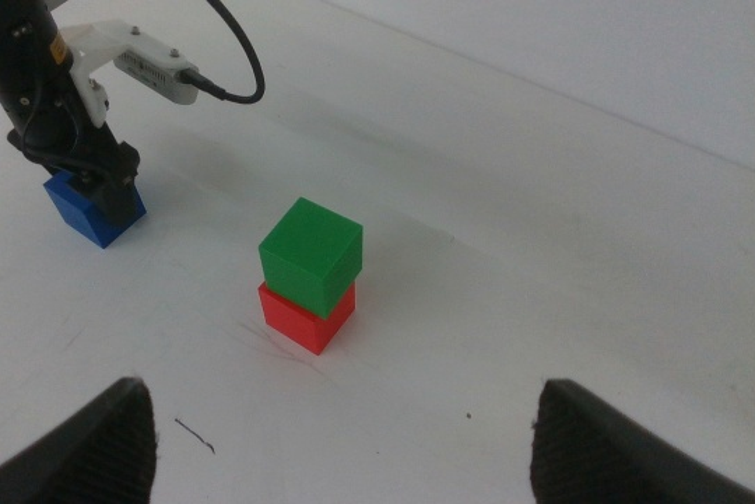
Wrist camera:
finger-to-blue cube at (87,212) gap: 43.9 centimeters.
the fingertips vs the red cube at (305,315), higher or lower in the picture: Lower.
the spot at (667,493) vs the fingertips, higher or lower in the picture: Lower.
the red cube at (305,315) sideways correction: 1.3 centimeters to the left.
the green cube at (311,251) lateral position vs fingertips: 0.8 centimeters to the left.
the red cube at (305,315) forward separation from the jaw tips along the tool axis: 30.1 centimeters.
